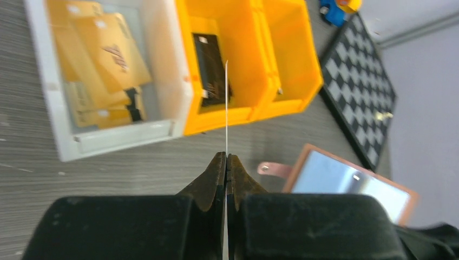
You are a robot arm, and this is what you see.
approx. length of the yellow-orange credit card at (102, 30):
8.4 centimetres
the yellow-orange credit card at (102, 30) measured width:
5.3 centimetres
